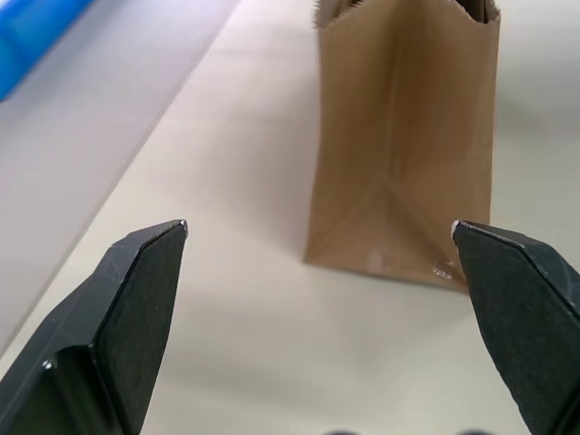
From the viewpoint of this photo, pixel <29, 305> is 24.1 cm away.
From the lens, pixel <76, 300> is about 6.6 cm away.
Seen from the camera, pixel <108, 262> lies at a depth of 7.4 cm.
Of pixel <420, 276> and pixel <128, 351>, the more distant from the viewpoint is pixel <420, 276>.
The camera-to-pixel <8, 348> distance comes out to 22.6 cm.
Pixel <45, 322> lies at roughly 6.3 cm from the camera.
